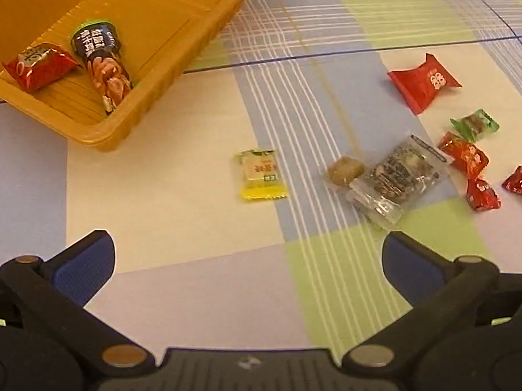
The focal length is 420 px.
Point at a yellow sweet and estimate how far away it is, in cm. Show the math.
Location: (261, 173)
Edge pixels: (242, 176), (279, 174)
Size in pixels = sqrt((279 - 242)**2 + (176 - 174)**2) = 37 px
Physical size ~ 2.7 cm
Distance from the camera = focal length * physical size / size in pixels = 420 * 2.7 / 37 = 30.6 cm
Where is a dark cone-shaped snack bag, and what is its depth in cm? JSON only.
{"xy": [102, 57], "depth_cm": 33.1}
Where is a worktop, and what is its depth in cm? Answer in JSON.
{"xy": [373, 12], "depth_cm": 44.7}
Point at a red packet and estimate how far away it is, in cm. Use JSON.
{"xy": [40, 64], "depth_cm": 32.1}
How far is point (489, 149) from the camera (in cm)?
33.3
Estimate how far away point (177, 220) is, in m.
0.28
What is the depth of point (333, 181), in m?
0.30
